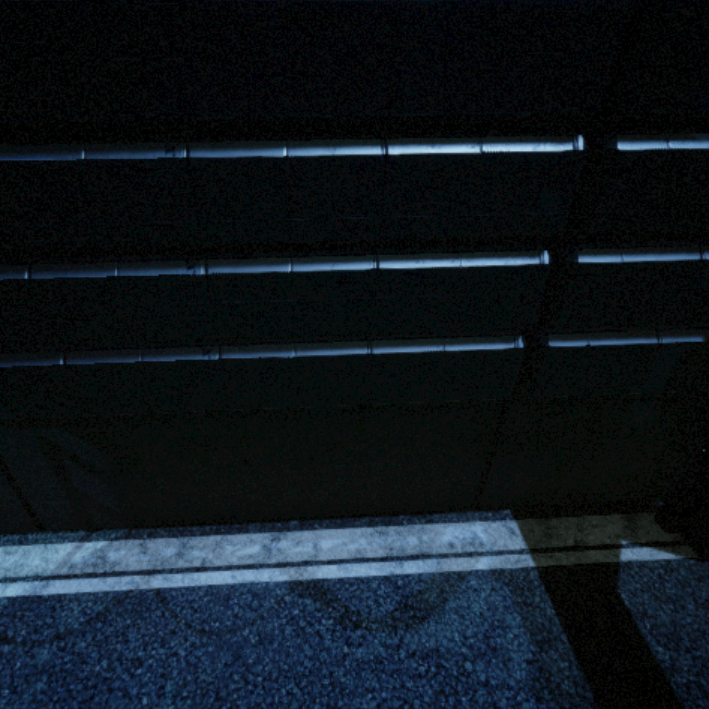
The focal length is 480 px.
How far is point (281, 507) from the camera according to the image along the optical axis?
6437 mm

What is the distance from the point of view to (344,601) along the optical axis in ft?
19.0

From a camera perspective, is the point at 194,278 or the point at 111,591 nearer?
the point at 194,278

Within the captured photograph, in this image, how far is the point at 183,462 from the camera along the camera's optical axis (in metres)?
5.72

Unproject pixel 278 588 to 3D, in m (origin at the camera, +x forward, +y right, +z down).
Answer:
(5.86, -0.97, 2.93)

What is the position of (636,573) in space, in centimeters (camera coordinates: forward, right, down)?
(635, 357, 282)

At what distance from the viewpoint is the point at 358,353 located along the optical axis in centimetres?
481

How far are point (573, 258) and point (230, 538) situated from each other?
17.5 feet

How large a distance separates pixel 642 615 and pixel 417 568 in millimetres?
2650

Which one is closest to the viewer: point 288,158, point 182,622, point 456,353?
point 288,158

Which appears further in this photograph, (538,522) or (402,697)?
(538,522)

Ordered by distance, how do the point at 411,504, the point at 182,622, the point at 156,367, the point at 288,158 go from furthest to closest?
1. the point at 411,504
2. the point at 182,622
3. the point at 156,367
4. the point at 288,158

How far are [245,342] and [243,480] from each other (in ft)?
7.21

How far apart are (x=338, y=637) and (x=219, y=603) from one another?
4.88 feet

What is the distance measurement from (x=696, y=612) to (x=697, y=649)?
0.48 m

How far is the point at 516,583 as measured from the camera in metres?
6.12

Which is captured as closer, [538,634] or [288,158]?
[288,158]

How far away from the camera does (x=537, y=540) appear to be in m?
6.65

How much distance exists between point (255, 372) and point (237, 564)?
291cm

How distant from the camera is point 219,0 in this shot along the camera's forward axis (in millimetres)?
3057

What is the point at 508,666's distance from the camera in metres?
5.33

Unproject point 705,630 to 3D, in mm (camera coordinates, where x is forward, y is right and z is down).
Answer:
(5818, 4048, 3223)

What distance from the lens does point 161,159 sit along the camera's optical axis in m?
3.54
